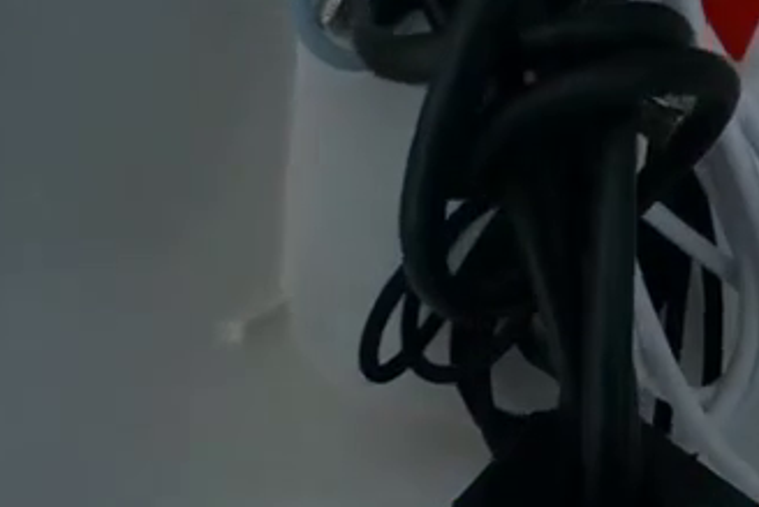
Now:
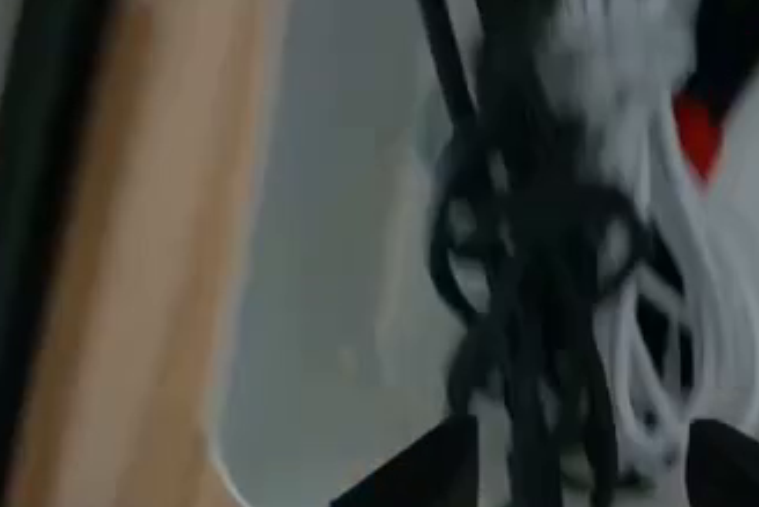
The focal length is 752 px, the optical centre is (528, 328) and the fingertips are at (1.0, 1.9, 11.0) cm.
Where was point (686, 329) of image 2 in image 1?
[714, 275]
